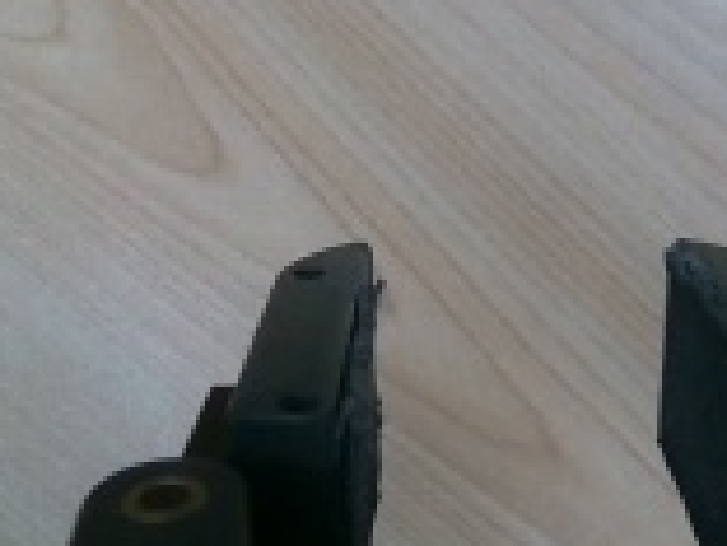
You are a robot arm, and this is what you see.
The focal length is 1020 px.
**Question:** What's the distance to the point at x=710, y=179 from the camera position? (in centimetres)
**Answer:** It's 17.9 centimetres away.

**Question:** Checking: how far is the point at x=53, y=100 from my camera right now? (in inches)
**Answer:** Approximately 7.3 inches.

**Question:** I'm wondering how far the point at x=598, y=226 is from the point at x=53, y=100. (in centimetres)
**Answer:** Somewhere around 10.1 centimetres.

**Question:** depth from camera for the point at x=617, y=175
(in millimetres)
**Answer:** 180 millimetres, roughly.

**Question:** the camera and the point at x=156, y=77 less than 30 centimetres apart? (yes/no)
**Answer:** yes

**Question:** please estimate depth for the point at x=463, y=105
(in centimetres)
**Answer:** 18.1 centimetres from the camera.

